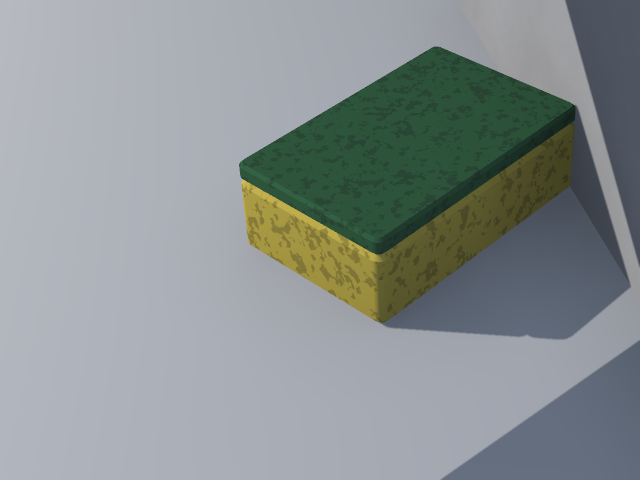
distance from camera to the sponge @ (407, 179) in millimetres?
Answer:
From the lens, the sponge @ (407, 179) is about 388 millimetres away.
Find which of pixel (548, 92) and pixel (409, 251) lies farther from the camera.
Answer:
Ranking pixel (548, 92) and pixel (409, 251) by depth, the farther comes out as pixel (548, 92).
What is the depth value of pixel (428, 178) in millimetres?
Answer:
The camera depth at pixel (428, 178) is 387 millimetres.
